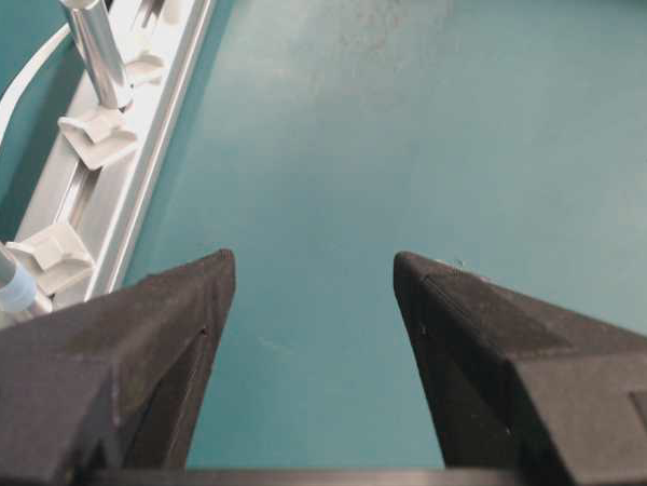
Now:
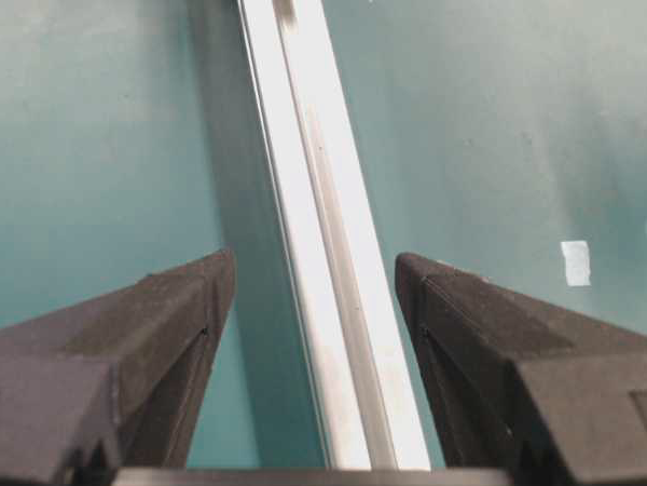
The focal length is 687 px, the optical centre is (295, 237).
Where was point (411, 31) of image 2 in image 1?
out of view
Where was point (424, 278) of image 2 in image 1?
on the gripper
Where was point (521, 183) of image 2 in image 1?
out of view
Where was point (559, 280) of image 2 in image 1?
out of view
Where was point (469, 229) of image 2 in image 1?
out of view
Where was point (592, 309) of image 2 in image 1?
out of view
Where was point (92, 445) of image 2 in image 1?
on the gripper
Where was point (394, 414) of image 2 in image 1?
out of view
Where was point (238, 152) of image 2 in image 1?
out of view
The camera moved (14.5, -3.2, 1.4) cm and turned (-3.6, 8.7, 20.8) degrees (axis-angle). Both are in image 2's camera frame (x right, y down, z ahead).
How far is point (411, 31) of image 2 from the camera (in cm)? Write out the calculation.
Same point in image 1: out of view, so can't triangulate
Depth: about 29.3 cm
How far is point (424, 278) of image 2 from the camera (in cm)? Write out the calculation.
Same point in image 1: it moves with the camera, so can't triangulate
Depth: about 13.9 cm
